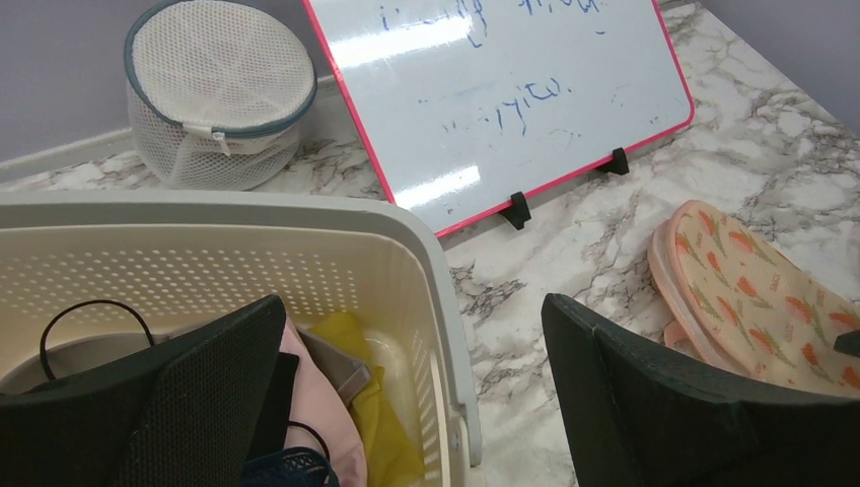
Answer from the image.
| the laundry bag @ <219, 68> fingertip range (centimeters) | 37.5 |
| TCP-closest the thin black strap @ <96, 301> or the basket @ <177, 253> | basket |
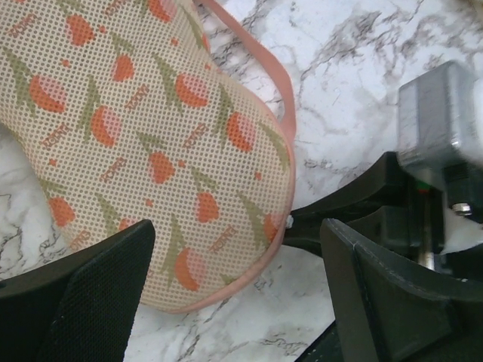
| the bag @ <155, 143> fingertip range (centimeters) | 11.8 |
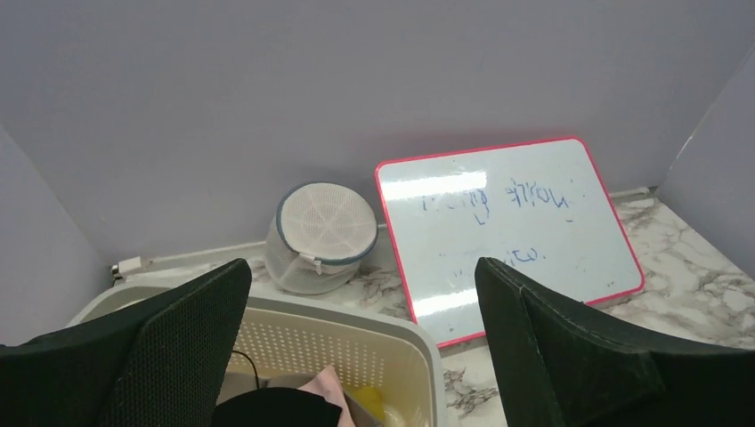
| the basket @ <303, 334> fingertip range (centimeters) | 31.7 |
